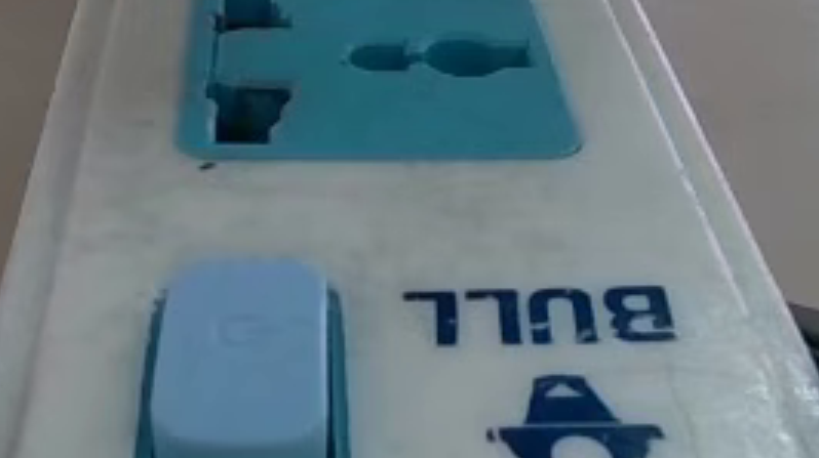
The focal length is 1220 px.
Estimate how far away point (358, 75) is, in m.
0.107
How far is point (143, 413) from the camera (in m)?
0.074
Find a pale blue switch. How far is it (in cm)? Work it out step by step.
Position in the image: (241, 394)
Endpoints: (149, 379), (330, 379)
Apparent size = 330 − 149 = 181 px
Real size ≈ 1.1 cm
Depth = focal length × real size ÷ apparent size = 1220 × 1.1 ÷ 181 = 7.4 cm
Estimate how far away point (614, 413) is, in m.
0.074
